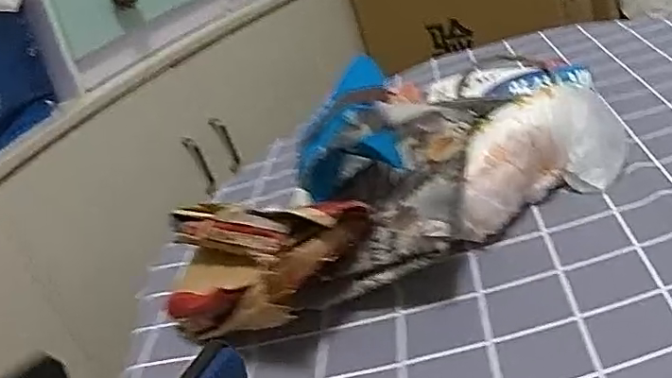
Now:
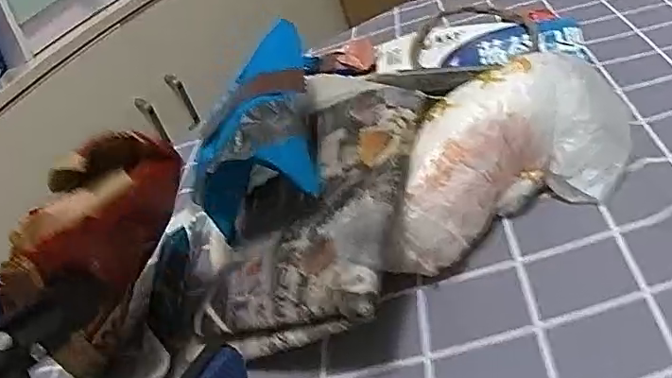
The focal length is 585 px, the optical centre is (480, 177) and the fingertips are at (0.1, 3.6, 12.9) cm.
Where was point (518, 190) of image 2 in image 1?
[543, 183]
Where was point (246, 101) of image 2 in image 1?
[345, 109]
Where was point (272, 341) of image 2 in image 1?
[366, 283]
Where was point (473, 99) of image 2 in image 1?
[510, 116]
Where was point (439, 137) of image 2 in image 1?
[486, 141]
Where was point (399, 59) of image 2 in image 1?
[445, 93]
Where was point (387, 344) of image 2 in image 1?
[448, 288]
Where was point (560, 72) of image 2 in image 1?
[574, 99]
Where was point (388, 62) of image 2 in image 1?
[437, 96]
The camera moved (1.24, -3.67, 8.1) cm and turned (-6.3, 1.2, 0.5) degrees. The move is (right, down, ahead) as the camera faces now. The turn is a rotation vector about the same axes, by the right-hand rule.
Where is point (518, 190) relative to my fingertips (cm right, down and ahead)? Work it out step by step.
In image 1: (543, 183)
Lens distortion: small
With the camera's turn undone = (543, 183) rotated by (6.3, -1.2, -0.5) degrees = (531, 118)
Disparity in y = 118 - 190 = -72 px
Pixels from centre = 118 - 177 = -59 px
Depth = (focal length · move down - pixels from centre · move ahead) / disparity = (585 · (-3.67) - (-59) · 8.1) / (-72) = (-2146.95 - (-477.9)) / (-72) = -1669.05 / (-72) = 23.2 cm
Right of the camera = (x - centre x) · depth / focal length = (518 - 480) · 23.2 / 585 = 1.5 cm
Down from the camera = (y - centre y) · depth / focal length = (190 - 177) · 23.2 / 585 = 0.5 cm
From the fingertips = (right, down, depth) - fingertips = (1.5, 0.5, 23.2) - (0.1, 3.6, 12.9) = (1.4, -3.1, 10.3) cm
Between the fingers? no
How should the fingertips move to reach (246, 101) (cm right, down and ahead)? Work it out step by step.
In image 1: (345, 109)
Lens distortion: too large to triangulate
Estimated depth ≈ 21.5 cm
Right of the camera ≈ -9.2 cm
Down from the camera ≈ -3.0 cm
From the fingertips = (right, down, depth) - fingertips = (-9.2, -3.0, 21.5) - (0.1, 3.6, 12.9) = (-9.3, -6.6, 8.6) cm
Between the fingers? no
